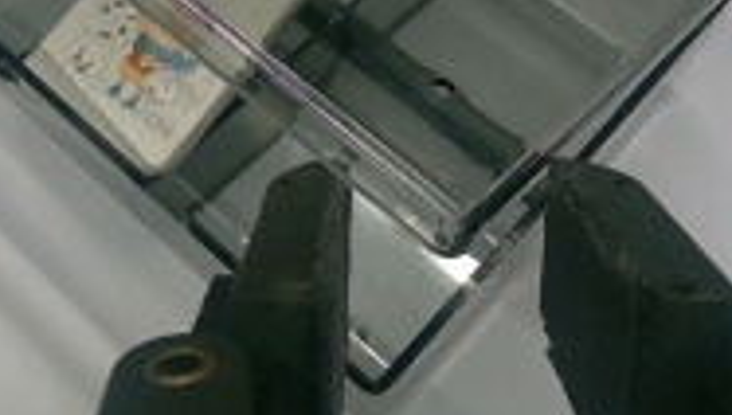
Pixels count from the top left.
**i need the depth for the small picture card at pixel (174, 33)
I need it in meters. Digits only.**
0.169

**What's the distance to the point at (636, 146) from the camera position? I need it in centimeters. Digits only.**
20.5

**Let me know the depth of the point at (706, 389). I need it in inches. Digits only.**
2.9

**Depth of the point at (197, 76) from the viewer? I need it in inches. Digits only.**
6.5

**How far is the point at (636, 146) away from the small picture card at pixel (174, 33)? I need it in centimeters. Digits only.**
11.1

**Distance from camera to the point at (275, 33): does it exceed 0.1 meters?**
Yep.

